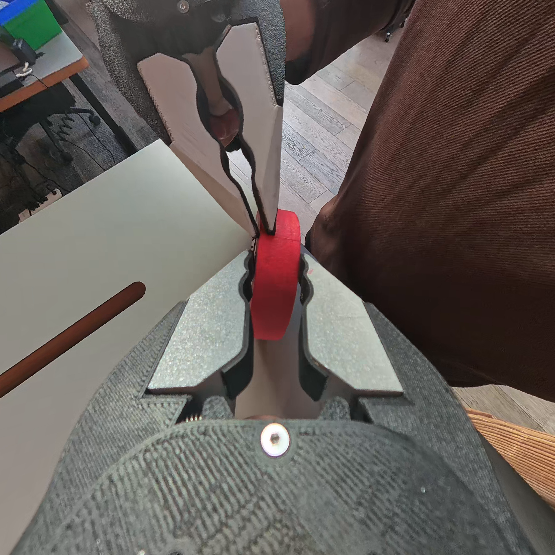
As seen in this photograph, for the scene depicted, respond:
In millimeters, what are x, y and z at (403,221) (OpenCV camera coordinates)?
(91, -41, 168)

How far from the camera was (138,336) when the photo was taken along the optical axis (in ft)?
0.721

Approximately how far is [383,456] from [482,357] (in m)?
0.184

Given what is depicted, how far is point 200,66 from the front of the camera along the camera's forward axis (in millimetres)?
135

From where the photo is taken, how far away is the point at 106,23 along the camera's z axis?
0.367 feet

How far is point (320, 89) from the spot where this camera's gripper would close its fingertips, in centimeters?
212.5

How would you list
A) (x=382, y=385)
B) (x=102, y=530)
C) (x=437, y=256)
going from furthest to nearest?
1. (x=437, y=256)
2. (x=382, y=385)
3. (x=102, y=530)

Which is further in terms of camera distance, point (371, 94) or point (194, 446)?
point (371, 94)

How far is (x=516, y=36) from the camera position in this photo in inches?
3.84

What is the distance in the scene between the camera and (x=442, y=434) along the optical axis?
54 mm

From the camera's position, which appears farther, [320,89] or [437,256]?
[320,89]

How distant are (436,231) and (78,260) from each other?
0.333 metres

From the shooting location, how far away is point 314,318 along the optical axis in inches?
3.40

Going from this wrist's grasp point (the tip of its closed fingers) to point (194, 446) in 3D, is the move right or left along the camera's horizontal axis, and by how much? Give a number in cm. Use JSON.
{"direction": "left", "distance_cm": 1.7}

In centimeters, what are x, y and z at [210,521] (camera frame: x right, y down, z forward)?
(-1.1, 4.2, 4.0)

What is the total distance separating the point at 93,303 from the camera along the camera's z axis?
0.767ft

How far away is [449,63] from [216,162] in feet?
0.438

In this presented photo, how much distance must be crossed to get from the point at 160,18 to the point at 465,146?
0.164 metres

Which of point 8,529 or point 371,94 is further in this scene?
point 371,94

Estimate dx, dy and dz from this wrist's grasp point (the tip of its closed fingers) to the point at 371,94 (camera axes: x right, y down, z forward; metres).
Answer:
(0.677, -1.307, 1.527)

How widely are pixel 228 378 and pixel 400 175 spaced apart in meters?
0.171

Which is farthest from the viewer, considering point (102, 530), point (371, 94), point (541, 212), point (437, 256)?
point (371, 94)

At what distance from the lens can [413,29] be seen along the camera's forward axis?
0.145 meters

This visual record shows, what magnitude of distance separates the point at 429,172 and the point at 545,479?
782 mm

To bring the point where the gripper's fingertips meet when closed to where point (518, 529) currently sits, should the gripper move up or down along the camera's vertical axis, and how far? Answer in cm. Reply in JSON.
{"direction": "down", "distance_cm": 6.0}

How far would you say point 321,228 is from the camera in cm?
29.4

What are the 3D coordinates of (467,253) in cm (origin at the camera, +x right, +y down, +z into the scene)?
(11.2, -1.4, 13.7)
